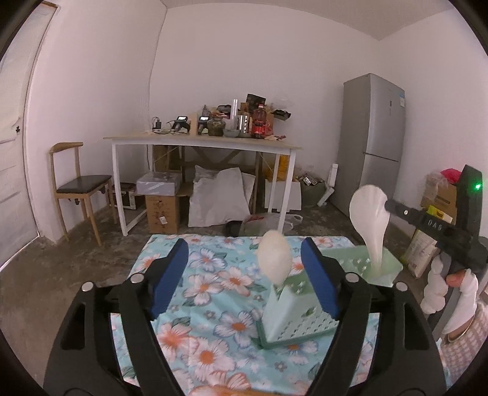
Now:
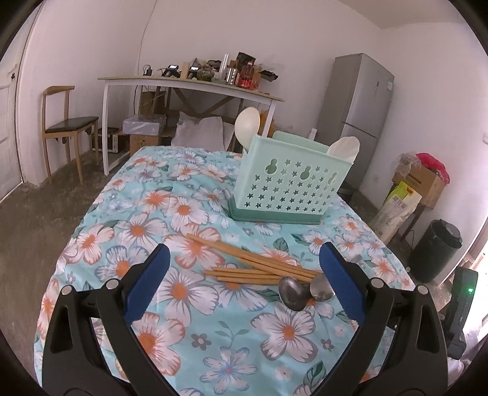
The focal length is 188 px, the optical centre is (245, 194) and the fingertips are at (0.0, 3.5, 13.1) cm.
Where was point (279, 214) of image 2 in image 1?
[316, 334]
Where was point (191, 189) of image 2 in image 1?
[212, 320]
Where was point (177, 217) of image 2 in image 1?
[201, 367]
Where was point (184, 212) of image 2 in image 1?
[208, 361]
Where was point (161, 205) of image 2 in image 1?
[181, 350]
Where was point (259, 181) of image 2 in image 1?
[292, 324]
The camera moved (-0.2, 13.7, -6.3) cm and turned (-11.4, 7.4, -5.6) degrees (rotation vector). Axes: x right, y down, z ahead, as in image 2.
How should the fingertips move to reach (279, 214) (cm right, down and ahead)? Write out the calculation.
Match in image 1: (316, 334)
Lens distortion: too large to triangulate
Depth ≈ 31.6 cm
Right of the camera ≈ 5.9 cm
Down from the camera ≈ 3.5 cm
Offset = (right, down, depth) − fingertips = (5.9, 3.5, 31.6) − (0.0, 3.5, 13.1) = (5.9, 0.0, 18.5) cm
Would closing now pinch that exact spot? no
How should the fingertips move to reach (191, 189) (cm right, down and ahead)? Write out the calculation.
Match in image 1: (212, 320)
Lens distortion: too large to triangulate
Depth ≈ 30.8 cm
Right of the camera ≈ -9.1 cm
Down from the camera ≈ -0.7 cm
Offset = (right, down, depth) − fingertips = (-9.1, -0.7, 30.8) − (0.0, 3.5, 13.1) = (-9.1, -4.2, 17.7) cm
Would closing now pinch that exact spot? no
